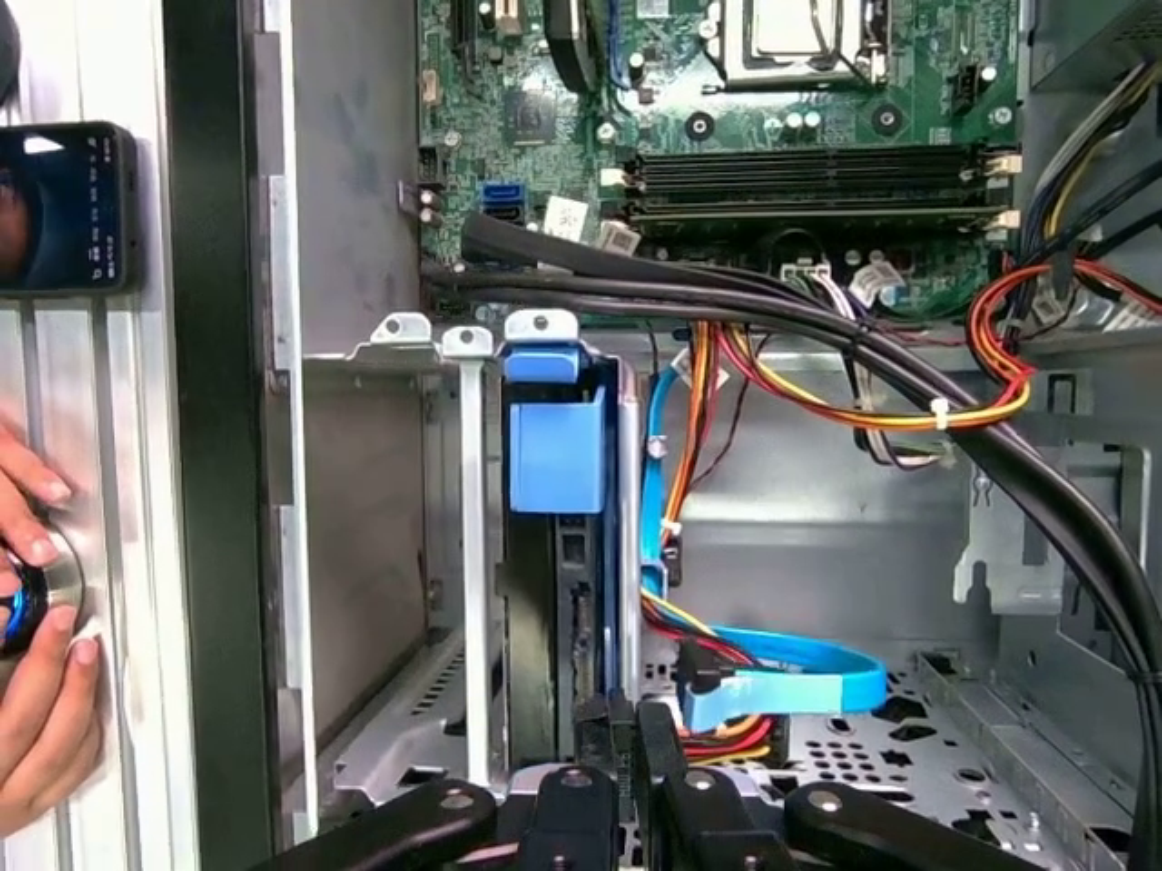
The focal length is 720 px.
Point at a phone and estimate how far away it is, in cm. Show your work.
Position in the image: (66, 173)
Edge pixels: (69, 124), (69, 294)
Apparent span = 294 - 124 = 170 px
True span ≈ 7.9 cm
Depth = focal length × true span / apparent span = 720 × 7.9 / 170 = 33.5 cm
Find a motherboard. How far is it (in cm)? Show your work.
Position in the image: (781, 137)
Edge pixels: (422, 159), (1017, 159)
Apparent span = 1017 - 422 = 595 px
True span ≈ 23.3 cm
Depth = focal length × true span / apparent span = 720 × 23.3 / 595 = 28.2 cm
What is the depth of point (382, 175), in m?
0.277
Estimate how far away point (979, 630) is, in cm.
31.2
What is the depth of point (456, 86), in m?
0.306
